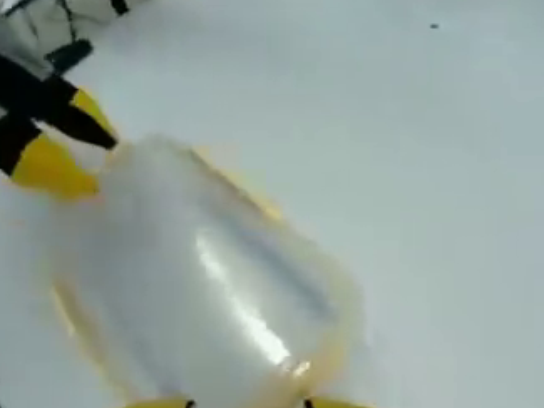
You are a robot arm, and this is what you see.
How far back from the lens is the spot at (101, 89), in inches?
Somewhere near 16.0in.

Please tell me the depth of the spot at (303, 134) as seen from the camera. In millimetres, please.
Maybe 292mm.

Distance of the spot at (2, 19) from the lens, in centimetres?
It's about 16.1cm away.

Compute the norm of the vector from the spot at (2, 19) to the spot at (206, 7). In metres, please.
I'd say 0.384m.

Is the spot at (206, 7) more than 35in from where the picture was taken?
No.

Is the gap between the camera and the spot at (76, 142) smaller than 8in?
No.

